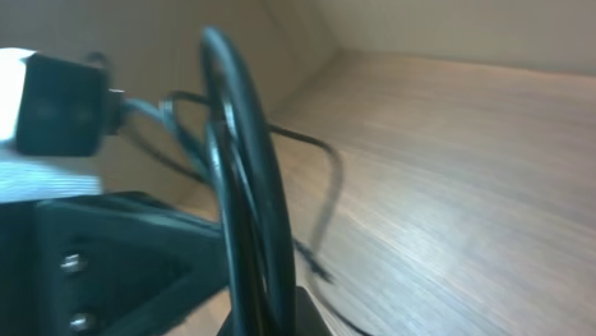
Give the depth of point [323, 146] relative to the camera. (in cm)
It's about 86.7 cm away.
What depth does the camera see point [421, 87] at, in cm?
Roughly 81.6 cm from the viewpoint.
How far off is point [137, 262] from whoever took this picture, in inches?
Looks like 5.8 in.
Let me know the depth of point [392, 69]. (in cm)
About 91.6 cm from the camera.
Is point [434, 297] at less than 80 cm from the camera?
yes
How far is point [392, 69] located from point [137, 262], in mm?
It's about 851 mm.
